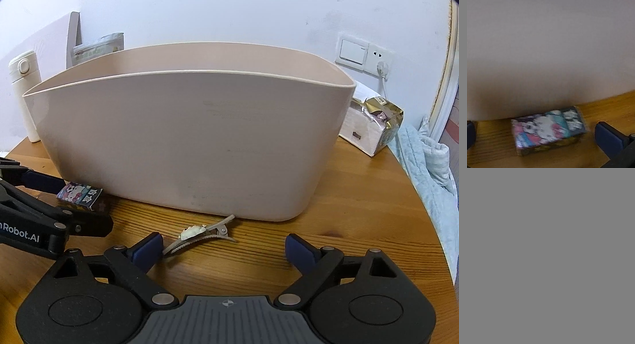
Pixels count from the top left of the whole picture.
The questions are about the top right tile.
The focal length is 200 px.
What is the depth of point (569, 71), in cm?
11.9
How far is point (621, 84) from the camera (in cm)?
15.5
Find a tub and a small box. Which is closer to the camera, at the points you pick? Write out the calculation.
Tub: at (549, 51), depth: about 10.1 cm
Small box: at (548, 133), depth: about 13.3 cm
Depths: 10.1 < 13.3
Closer: tub
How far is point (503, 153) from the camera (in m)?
0.145
